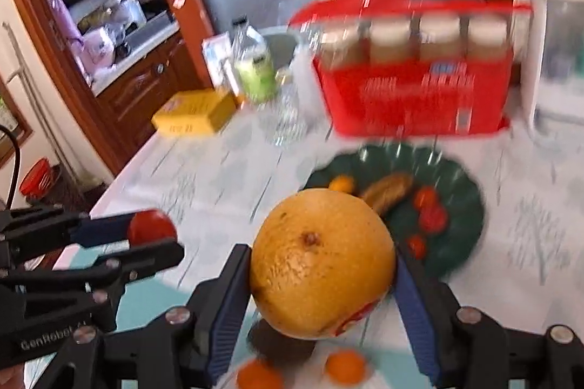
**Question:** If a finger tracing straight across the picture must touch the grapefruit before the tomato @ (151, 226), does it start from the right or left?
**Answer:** Right.

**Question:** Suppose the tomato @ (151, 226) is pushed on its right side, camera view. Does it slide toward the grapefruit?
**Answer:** No.

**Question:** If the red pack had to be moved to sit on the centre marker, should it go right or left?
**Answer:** Left.

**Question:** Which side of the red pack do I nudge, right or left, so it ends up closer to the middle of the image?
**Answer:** Right.

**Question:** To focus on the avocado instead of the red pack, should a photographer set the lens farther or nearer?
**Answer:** Nearer.

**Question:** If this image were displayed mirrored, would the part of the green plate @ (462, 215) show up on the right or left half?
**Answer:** Left.

